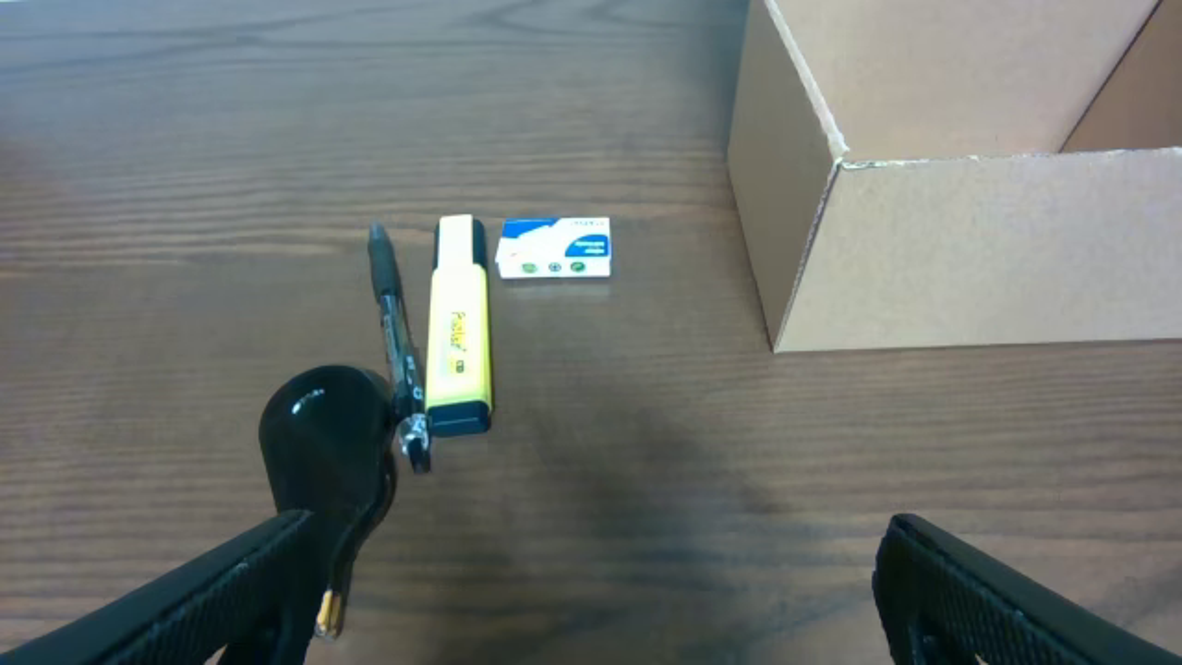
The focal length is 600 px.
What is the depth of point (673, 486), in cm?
22.2
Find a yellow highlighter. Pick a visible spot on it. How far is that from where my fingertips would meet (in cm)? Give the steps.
Where the fingertips would meet: pixel (590, 545), depth ≈ 9.5 cm
Yellow highlighter: pixel (457, 338), depth ≈ 24.8 cm
Forward = object depth − fingertip depth = 24.8 − 9.5 = 15.3 cm
Right of the fingertips ≈ -5.7 cm
Down from the fingertips ≈ -3.1 cm
Distance = √(forward² + right² + down²) = √(15.3² + (-5.7)² + (-3.1)²) = 16.6 cm
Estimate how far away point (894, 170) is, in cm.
18.3
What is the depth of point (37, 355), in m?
0.268
